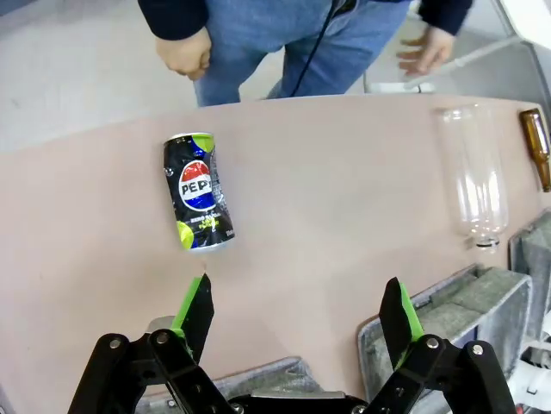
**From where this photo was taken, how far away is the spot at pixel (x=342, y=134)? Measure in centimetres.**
43.0

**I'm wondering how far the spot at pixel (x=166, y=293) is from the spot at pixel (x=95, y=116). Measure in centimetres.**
94.9

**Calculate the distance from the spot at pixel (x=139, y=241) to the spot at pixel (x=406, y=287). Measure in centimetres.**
40.6

